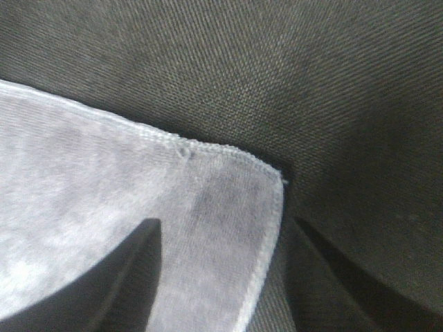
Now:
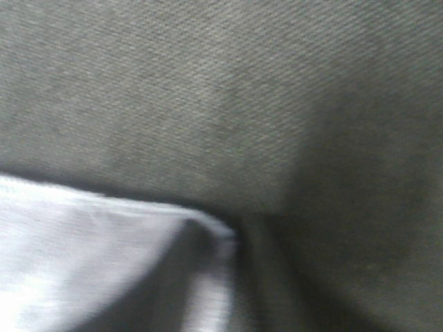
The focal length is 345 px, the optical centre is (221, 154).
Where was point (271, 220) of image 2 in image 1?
[322, 171]
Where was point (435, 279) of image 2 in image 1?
out of view
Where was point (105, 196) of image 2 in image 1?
[187, 140]
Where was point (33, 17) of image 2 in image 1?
out of view
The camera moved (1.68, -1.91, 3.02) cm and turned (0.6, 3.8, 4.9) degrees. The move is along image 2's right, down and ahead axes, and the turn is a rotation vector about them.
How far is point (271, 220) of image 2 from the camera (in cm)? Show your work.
In image 1: (322, 171)
Lens distortion: small
With the camera's turn undone = (322, 171) rotated by (-0.6, -3.8, -4.9) degrees = (299, 167)
Disparity in y = 167 − 220 = -53 px
Pixels from centre = 167 − 154 = 13 px
Depth = (focal length × move down − pixels from centre × move ahead) ÷ disparity = (345 × (-1.91) − 13 × 3.02) ÷ (-53) = (-658.95 − 39.26) ÷ (-53) = -698.21 ÷ (-53) = 13.2 cm
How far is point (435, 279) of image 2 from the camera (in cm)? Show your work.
In image 1: out of view, so can't triangulate
Depth by eye ≈ 13.0 cm
